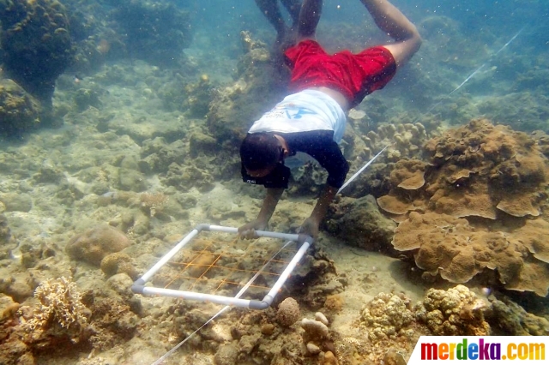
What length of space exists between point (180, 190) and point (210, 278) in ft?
11.7

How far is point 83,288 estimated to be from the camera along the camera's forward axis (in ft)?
13.3

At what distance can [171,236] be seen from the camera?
5223 mm

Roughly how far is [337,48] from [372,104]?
6.61 m

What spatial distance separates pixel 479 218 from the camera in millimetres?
4230

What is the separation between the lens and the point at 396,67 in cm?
486

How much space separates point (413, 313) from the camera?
114 inches

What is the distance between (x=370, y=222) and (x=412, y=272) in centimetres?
84

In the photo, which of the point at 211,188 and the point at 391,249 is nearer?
the point at 391,249

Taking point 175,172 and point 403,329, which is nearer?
point 403,329

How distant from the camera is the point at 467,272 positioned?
3262 mm

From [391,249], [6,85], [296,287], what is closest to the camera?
[296,287]

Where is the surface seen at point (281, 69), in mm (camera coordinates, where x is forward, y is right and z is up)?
(8562, 205, 3166)

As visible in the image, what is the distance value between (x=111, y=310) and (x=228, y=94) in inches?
261

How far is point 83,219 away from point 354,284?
17.4 feet

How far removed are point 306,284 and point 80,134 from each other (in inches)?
369

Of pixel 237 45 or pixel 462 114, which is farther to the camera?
pixel 237 45

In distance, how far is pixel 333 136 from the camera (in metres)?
3.72

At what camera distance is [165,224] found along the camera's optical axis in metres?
5.84

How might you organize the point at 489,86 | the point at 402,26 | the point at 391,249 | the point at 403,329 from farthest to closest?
the point at 489,86, the point at 402,26, the point at 391,249, the point at 403,329

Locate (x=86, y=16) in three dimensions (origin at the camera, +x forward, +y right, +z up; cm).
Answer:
(1675, -1034, 911)

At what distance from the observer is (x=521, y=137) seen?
489cm

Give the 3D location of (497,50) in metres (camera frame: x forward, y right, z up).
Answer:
(22.22, 16.21, 9.65)
